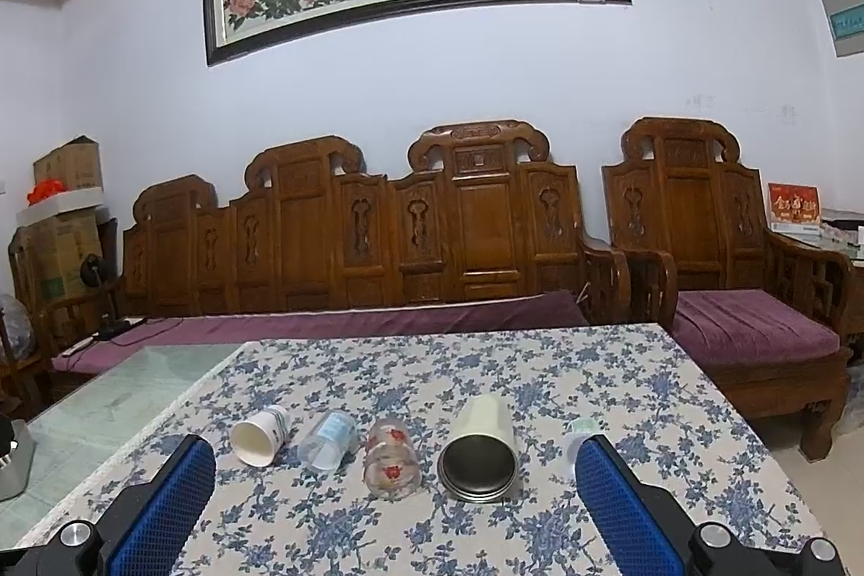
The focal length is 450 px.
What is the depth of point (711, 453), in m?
0.45
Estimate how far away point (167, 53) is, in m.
1.70
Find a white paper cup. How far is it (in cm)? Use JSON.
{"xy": [258, 437], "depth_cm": 57.4}
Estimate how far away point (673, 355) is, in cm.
72.4
